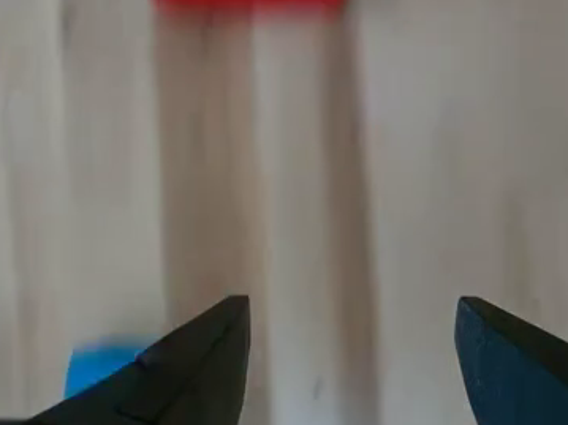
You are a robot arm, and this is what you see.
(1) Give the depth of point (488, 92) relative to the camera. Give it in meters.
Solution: 0.195 m.
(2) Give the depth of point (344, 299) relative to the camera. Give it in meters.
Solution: 0.202 m.
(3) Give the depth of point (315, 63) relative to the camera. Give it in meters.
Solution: 0.212 m.
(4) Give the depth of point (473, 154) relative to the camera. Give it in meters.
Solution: 0.195 m.
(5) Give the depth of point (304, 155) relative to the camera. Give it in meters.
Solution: 0.210 m.
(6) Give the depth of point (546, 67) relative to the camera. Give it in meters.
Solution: 0.191 m.
